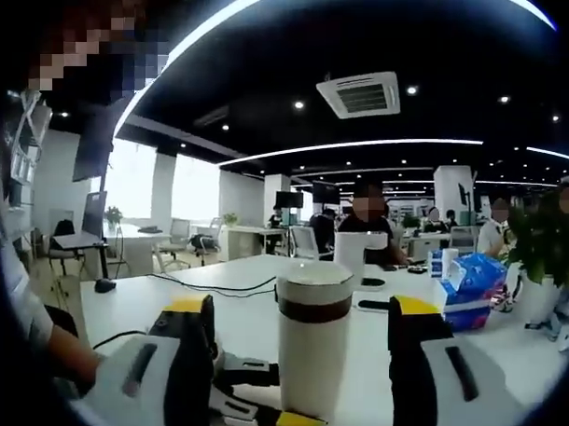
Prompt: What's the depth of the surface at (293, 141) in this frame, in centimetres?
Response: ~452.3 cm

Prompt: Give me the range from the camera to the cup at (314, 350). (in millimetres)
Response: ~122 mm

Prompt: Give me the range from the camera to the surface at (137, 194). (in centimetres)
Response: ~375.5 cm

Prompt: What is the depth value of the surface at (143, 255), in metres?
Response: ~2.192 m

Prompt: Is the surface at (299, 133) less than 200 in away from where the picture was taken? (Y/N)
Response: Y

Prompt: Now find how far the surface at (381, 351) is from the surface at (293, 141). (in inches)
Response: ~184.8 in

